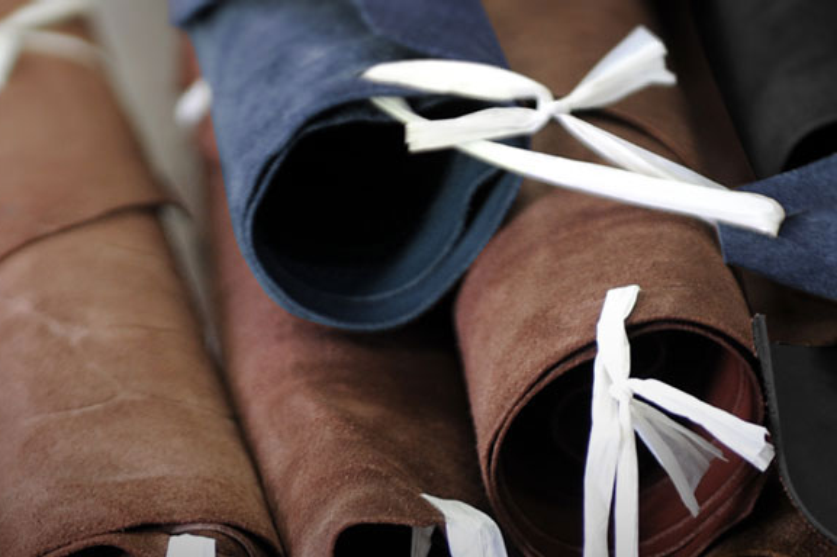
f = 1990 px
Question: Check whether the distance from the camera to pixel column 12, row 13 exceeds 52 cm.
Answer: yep

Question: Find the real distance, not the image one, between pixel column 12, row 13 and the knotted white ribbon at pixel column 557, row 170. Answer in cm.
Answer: 40.1 cm

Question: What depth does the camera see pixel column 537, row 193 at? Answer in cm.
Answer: 84.5 cm

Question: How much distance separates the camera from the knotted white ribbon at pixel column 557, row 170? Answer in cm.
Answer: 80.3 cm

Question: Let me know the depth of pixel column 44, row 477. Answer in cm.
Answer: 80.4 cm

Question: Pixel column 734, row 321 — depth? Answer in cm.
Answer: 76.1 cm

